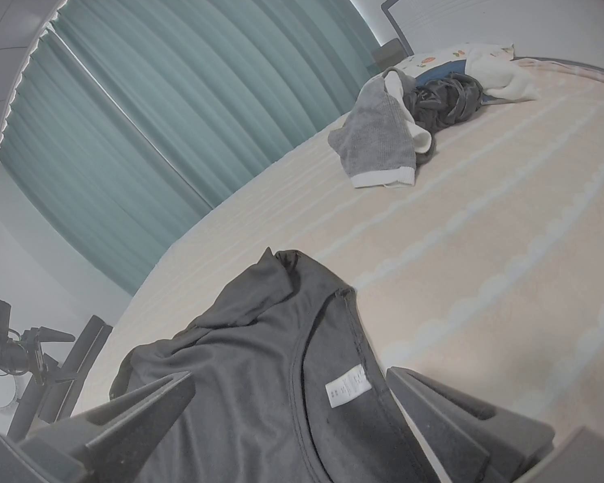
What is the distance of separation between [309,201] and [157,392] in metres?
0.39

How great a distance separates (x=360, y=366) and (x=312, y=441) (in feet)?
0.21

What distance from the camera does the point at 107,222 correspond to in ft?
5.08

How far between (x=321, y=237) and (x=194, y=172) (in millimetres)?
1545

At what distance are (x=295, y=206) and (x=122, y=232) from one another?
2084mm

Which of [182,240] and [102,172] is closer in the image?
[182,240]

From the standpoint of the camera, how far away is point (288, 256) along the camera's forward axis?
0.27m

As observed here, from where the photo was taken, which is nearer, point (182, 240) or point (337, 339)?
point (337, 339)

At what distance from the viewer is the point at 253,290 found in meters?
0.25

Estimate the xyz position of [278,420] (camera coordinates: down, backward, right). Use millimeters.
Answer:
(138, -128, -16)

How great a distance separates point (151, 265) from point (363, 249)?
231.7 cm

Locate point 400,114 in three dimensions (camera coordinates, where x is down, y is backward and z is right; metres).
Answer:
(-0.183, -0.267, 0.141)

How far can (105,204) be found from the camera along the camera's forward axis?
146.2 cm

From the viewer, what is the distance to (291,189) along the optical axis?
55.1 centimetres

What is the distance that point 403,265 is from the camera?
183 millimetres

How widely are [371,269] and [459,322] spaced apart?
0.312 ft

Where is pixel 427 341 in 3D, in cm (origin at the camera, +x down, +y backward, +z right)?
(6.6, -12.3, 8.8)

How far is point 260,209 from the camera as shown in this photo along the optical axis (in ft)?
1.90

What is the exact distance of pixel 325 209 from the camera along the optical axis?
1.149ft

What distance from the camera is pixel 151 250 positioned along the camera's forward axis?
1770 millimetres

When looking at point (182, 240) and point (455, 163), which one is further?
point (182, 240)

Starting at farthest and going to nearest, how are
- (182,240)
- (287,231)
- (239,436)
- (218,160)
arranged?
(218,160), (182,240), (287,231), (239,436)

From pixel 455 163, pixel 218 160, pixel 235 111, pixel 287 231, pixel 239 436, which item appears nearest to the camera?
pixel 239 436
